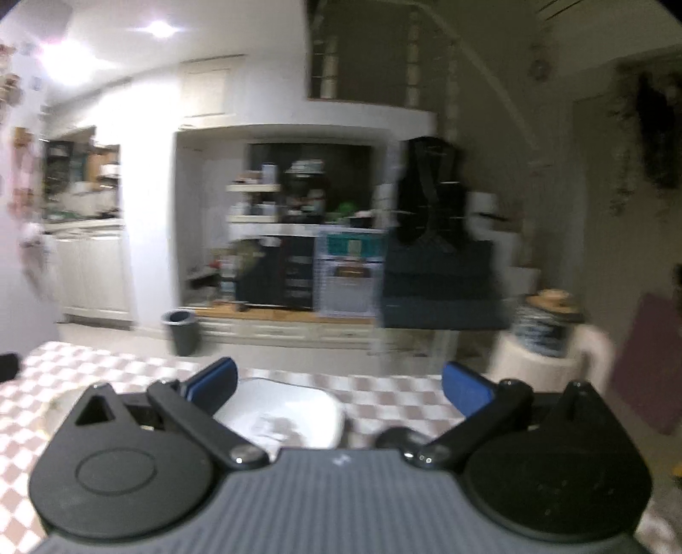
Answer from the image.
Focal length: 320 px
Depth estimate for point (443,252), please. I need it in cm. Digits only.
204
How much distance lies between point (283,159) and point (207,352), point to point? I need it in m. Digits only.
1.53
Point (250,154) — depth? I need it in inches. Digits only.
89
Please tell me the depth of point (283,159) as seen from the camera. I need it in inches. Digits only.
89
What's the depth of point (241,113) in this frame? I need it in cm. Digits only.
174
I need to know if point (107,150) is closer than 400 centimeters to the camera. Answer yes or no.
yes
